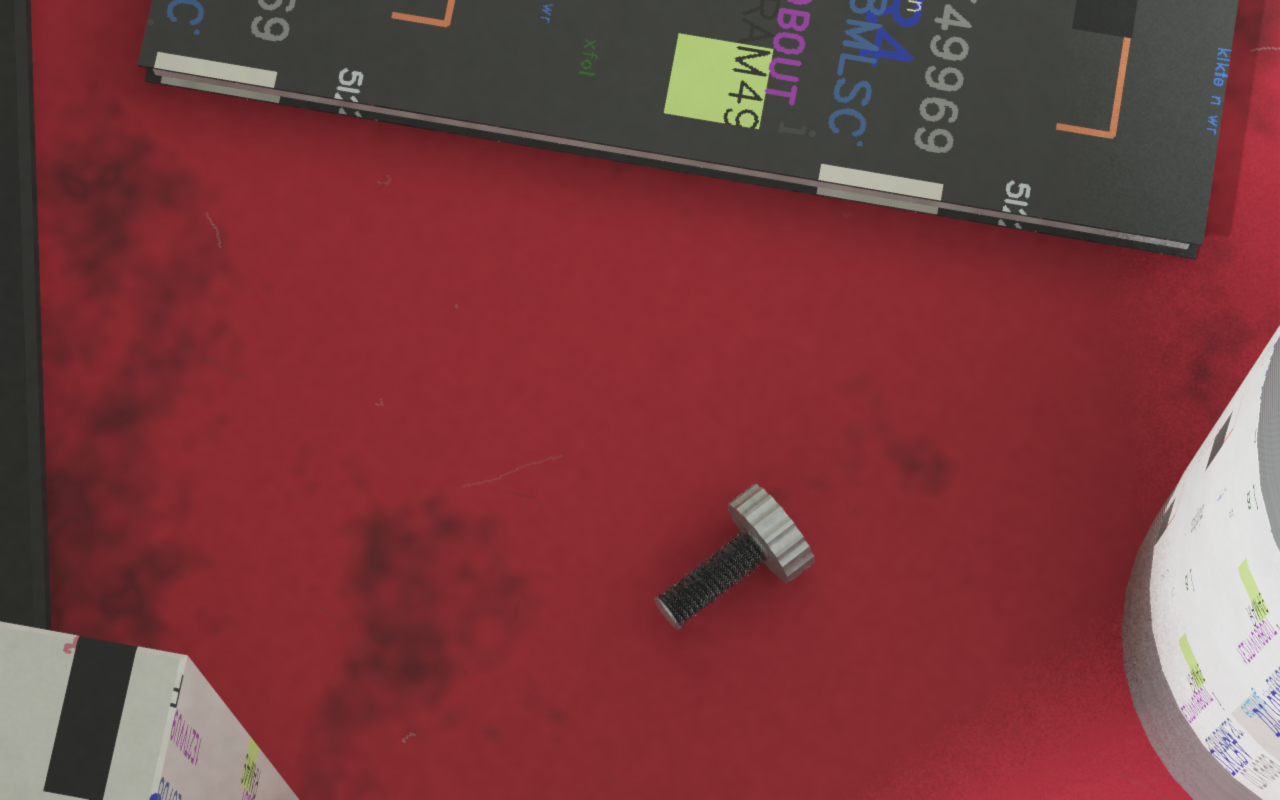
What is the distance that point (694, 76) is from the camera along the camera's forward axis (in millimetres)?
677

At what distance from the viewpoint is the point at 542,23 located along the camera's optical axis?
26.78 inches

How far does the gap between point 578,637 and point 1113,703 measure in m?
0.104

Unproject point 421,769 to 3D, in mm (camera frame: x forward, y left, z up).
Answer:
(653, 42, -71)

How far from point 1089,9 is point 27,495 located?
23.1cm

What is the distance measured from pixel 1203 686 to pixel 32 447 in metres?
0.231

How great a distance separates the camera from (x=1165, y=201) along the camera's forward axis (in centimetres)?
67.0

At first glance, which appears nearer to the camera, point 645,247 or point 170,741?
point 170,741

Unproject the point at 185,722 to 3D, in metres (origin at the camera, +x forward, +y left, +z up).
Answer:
(0.494, 0.066, -0.047)

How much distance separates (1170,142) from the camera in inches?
26.50

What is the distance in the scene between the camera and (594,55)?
0.678 m

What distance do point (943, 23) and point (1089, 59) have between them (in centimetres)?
3.0

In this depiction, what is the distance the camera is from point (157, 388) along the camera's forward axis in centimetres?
67.2

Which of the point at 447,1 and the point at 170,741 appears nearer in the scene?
the point at 170,741

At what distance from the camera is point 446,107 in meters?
0.676

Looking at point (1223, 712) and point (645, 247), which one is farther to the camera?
point (645, 247)

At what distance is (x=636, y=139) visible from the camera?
0.674 m

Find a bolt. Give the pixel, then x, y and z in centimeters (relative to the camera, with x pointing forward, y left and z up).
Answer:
[740,556], at (65.0, -1.9, -3.0)
